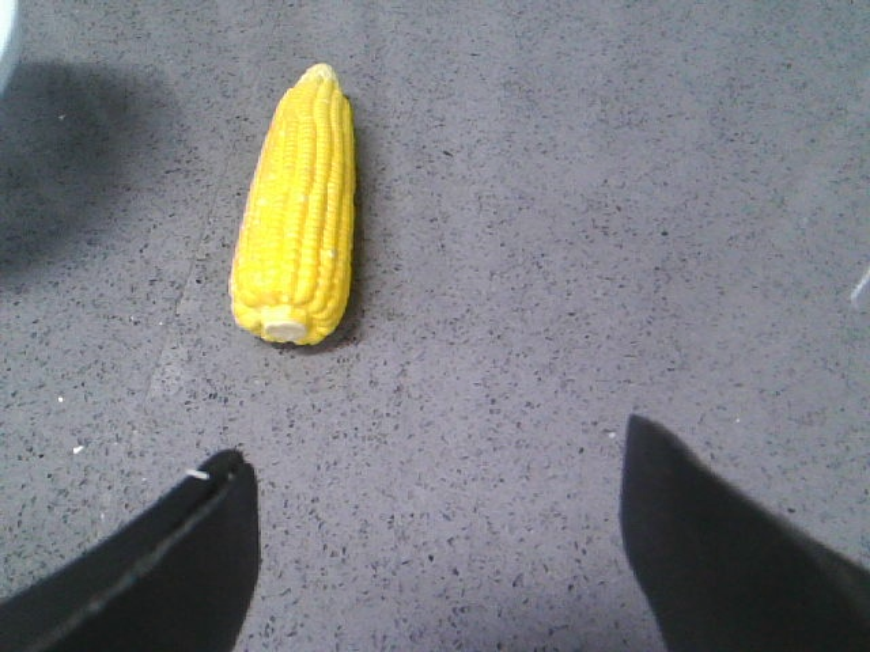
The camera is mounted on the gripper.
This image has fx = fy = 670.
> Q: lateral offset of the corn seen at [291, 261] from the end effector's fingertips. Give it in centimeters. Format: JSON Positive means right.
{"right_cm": -6.3}
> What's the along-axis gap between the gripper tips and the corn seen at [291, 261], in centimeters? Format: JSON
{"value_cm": 17.2}
